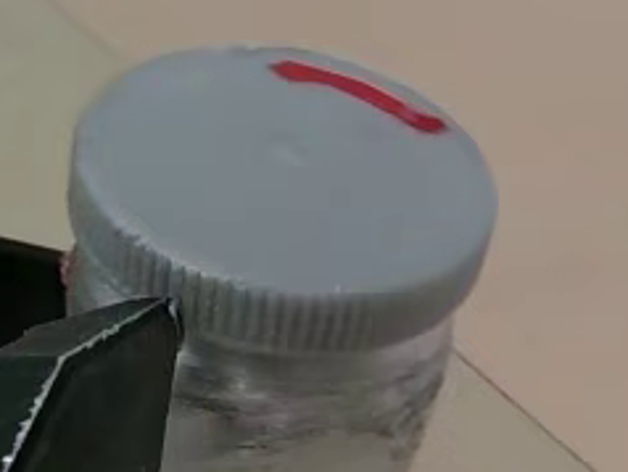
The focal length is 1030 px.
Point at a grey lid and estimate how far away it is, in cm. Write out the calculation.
Position in the image: (283, 191)
Edge pixels: (69, 199), (494, 199)
Apparent span = 494 − 69 = 425 px
True span ≈ 5.0 cm
Distance from the camera = focal length × true span ÷ apparent span = 1030 × 5.0 ÷ 425 = 12.1 cm
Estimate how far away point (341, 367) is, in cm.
11.2
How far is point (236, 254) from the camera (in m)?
0.109
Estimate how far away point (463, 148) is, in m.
0.133
